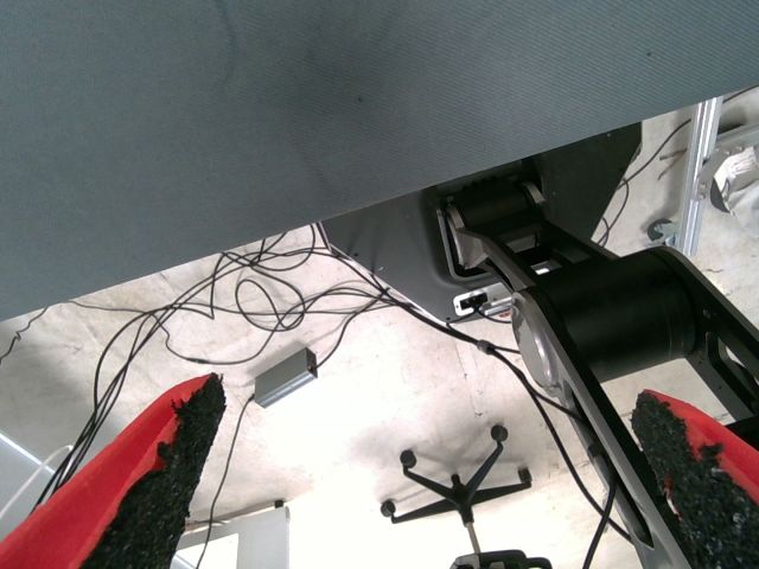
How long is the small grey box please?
0.23 meters
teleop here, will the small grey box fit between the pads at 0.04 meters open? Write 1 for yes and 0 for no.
0
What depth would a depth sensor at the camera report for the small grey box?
1.42 meters
